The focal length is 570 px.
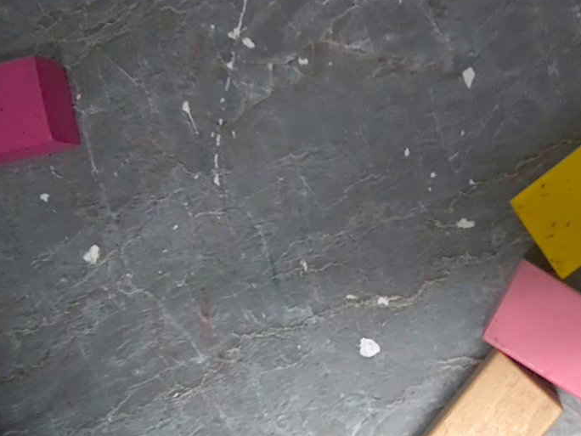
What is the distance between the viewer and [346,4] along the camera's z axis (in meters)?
0.21

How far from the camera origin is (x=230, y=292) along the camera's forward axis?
228 millimetres

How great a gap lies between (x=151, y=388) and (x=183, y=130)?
0.09 metres

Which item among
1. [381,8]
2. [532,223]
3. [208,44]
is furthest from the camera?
[208,44]

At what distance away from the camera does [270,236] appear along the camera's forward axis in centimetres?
22.2

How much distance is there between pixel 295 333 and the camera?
0.720ft

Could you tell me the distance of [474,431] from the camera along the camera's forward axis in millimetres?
183

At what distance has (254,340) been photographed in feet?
0.74

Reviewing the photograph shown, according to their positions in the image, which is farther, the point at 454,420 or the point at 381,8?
the point at 381,8

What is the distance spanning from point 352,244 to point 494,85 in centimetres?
7.3

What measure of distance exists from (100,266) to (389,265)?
11.2 cm

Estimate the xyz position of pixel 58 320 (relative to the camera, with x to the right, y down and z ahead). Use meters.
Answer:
(-0.086, 0.039, 0.253)

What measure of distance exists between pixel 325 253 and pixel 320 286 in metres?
0.01

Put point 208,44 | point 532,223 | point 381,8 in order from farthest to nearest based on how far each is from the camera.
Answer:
point 208,44 → point 381,8 → point 532,223

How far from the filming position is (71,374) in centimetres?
25.2

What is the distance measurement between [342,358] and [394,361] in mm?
20

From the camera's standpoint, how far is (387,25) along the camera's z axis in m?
0.20

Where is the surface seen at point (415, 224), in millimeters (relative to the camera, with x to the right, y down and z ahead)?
(45, 2, 203)

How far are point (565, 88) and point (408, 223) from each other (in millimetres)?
70

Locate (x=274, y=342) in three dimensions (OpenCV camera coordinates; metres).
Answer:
(-0.004, 0.044, 0.222)

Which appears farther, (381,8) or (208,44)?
(208,44)

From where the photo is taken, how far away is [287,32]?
218 mm

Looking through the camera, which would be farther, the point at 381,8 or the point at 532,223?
the point at 381,8
